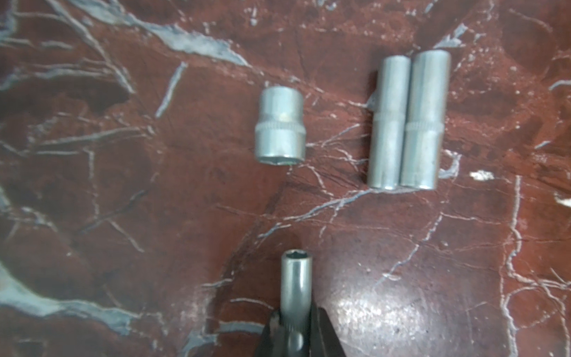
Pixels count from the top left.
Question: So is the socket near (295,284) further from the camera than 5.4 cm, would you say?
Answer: Yes.

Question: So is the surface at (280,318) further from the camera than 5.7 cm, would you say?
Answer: Yes.

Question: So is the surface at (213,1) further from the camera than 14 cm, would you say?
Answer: No.

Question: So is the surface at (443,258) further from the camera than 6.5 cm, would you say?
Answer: Yes.

